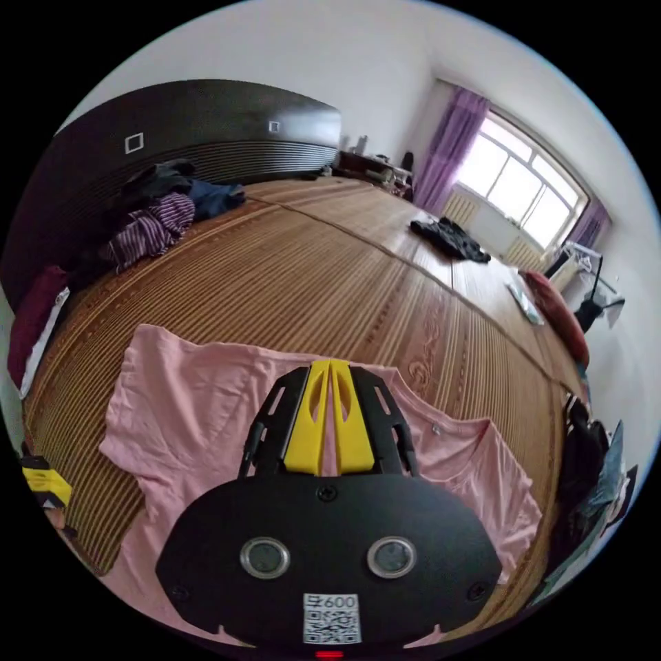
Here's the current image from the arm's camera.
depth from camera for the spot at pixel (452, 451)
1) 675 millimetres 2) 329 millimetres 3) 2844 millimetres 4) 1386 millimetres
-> 2
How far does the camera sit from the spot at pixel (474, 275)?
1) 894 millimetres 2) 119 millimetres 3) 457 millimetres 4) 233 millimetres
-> 1
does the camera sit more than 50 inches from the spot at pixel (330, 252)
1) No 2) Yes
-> 1
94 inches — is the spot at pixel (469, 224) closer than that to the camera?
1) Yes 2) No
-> 2
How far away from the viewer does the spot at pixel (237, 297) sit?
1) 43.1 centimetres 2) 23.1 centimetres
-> 1
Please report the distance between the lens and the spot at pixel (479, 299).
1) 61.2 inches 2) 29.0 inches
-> 2
